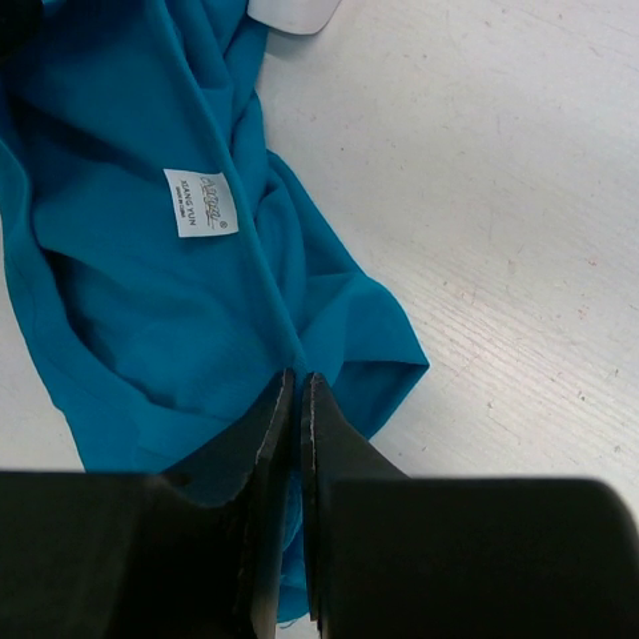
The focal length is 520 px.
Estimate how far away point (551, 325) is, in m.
0.223
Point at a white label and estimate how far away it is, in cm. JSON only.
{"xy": [205, 209], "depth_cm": 18.7}
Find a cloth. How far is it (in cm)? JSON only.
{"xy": [157, 332], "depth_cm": 19.0}
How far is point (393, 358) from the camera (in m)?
0.204
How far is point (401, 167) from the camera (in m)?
0.242
